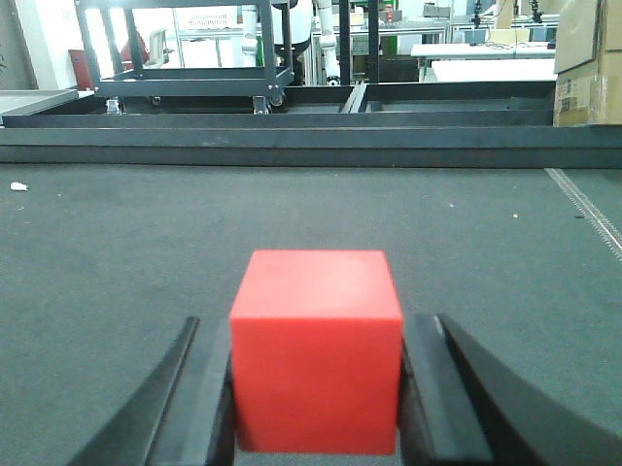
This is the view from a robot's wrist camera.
[request] How far away does the dark grey matted table at (117, 252) sit from the point where this was shot? (Unit: centimetres)
[reply] 68.0 cm
[request] From this vantage point, how far off is pixel (464, 446)? (Unit: centimetres)
[reply] 8.1 cm
[request] Pixel (420, 278) vs pixel (521, 332): how much deeper into the scene is the first? (Unit: centimetres)
[reply] 10.1 cm
[request] how far away is pixel (27, 238) from the camera in this shot
(Unit: centimetres)
[reply] 73.3 cm
[request] I'm wondering how far the dark grey matted table at (117, 252) is from pixel (420, 278). (Unit: centimetres)
[reply] 41.7 cm
[request] Pixel (19, 210) or pixel (15, 358), farther from camera?
[reply] Pixel (19, 210)
[request] What distance is pixel (512, 279) from the camera at? (Unit: centimetres)
[reply] 57.4 cm
